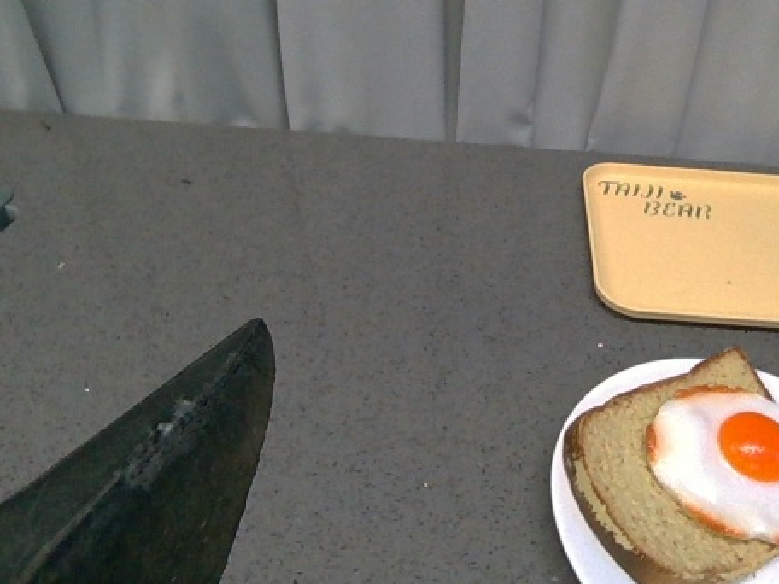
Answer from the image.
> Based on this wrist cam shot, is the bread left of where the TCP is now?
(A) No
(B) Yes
A
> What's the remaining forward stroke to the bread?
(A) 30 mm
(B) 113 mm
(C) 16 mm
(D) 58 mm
B
